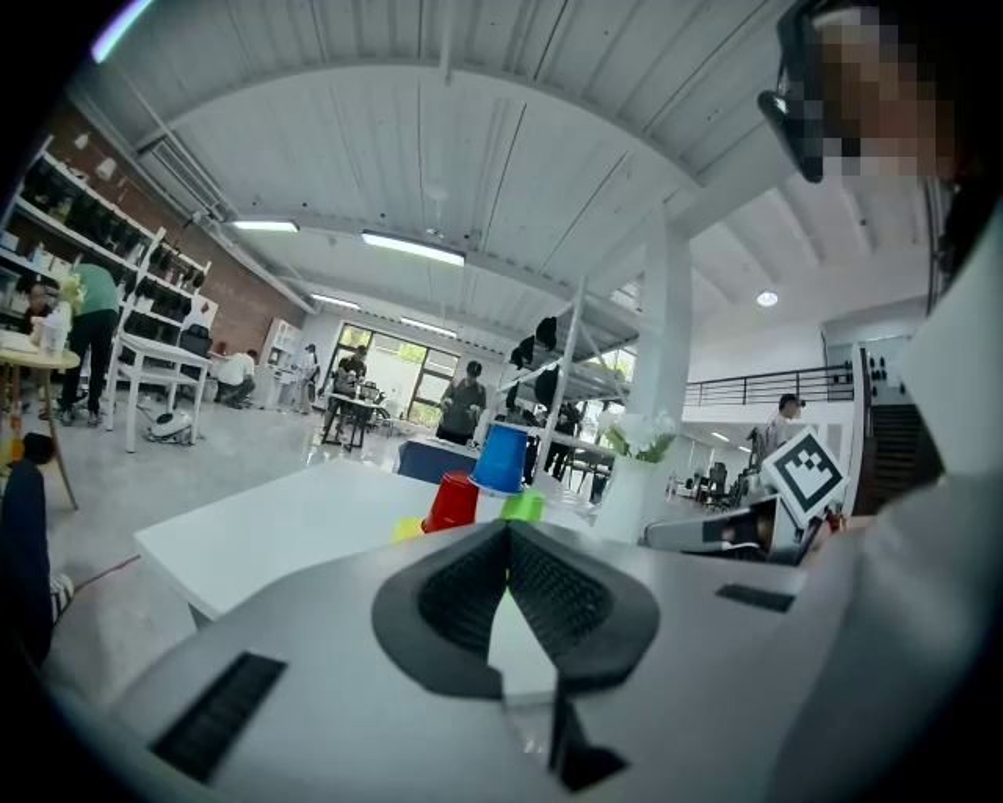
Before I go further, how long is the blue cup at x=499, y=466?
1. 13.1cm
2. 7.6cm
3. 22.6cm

2.

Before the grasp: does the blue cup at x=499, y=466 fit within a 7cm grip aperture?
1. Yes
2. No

1.

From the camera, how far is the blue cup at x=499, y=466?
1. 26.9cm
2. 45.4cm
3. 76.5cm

1.

